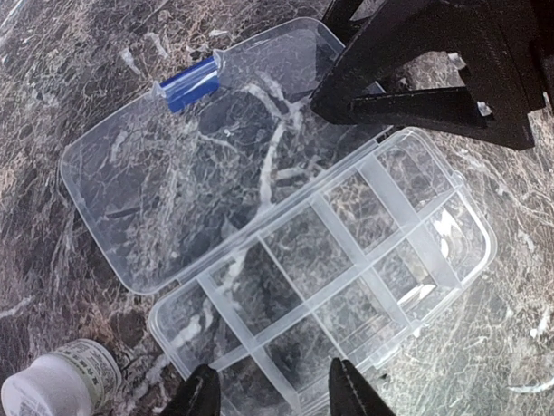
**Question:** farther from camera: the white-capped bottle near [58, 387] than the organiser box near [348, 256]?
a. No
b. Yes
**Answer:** a. No

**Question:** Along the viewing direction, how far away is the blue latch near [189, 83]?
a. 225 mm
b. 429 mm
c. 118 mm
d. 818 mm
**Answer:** c. 118 mm

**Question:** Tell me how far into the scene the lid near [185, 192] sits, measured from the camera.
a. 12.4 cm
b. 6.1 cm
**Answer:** a. 12.4 cm

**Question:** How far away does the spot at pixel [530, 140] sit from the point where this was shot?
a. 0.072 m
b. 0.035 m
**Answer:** a. 0.072 m

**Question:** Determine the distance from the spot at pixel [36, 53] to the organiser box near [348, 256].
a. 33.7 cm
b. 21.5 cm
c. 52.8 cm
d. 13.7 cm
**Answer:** b. 21.5 cm

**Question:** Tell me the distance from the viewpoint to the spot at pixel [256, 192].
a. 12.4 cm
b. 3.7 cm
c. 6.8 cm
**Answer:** a. 12.4 cm

